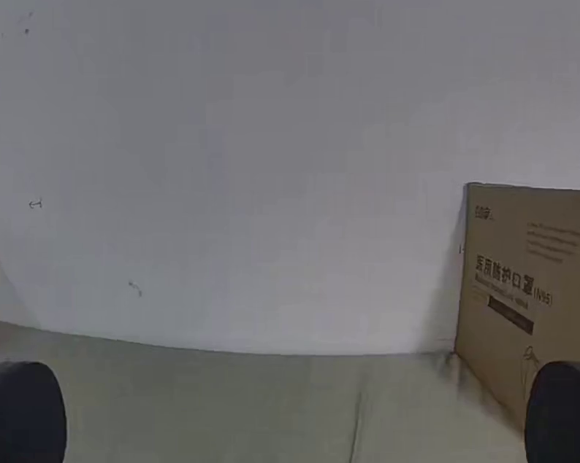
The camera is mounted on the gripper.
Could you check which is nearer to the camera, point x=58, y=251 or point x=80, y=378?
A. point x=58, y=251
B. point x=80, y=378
B. point x=80, y=378
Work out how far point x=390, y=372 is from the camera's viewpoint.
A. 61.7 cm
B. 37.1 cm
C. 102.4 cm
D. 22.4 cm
C. 102.4 cm
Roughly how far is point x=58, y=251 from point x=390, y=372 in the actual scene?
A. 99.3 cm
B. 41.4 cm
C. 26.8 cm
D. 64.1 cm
A. 99.3 cm
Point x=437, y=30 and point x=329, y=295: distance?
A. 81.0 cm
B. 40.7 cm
A. 81.0 cm
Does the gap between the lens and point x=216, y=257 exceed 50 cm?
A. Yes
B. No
A. Yes
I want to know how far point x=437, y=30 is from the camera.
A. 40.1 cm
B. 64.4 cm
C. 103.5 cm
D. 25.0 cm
C. 103.5 cm
